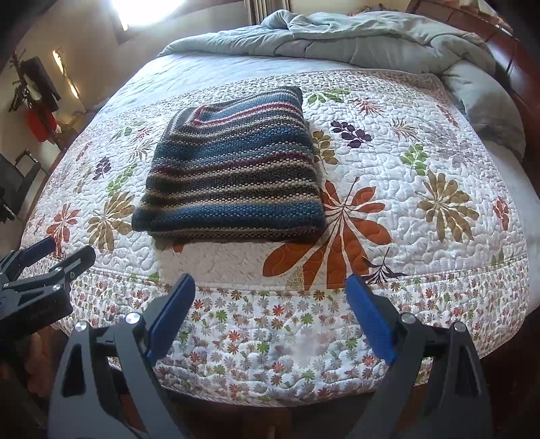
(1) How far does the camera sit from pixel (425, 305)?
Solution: 197 mm
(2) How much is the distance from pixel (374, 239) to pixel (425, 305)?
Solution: 118 mm
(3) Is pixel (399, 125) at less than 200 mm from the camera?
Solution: No
